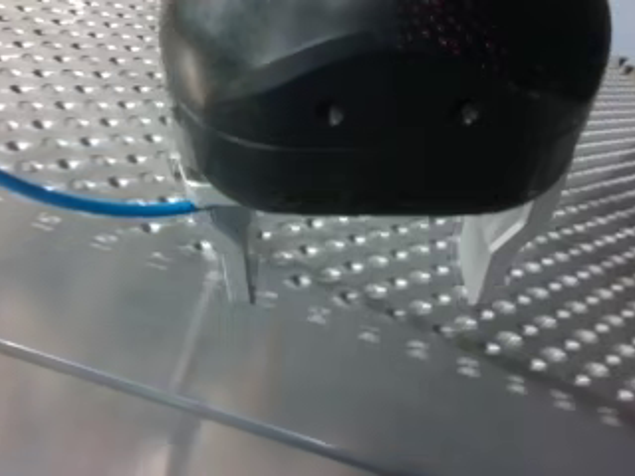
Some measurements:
Quick one: point (427, 300) nearer the lens than point (193, 433)?
1: Yes 2: No
2
What's the depth to point (401, 431)?
1: 19.1 cm 2: 11.5 cm 3: 31.7 cm
1
What distance is point (596, 348) from the camera at?
1: 26.4 cm 2: 13.8 cm
1
Determine the distance from point (427, 300) to point (596, 348).
1: 5.1 cm 2: 13.0 cm 3: 8.1 cm
3
Let me know the depth of point (167, 237).
1: 9.6 cm 2: 14.6 cm 3: 22.3 cm
3
What's the distance to point (487, 98) from the camera position?
1: 7.7 cm 2: 12.2 cm 3: 19.4 cm
1
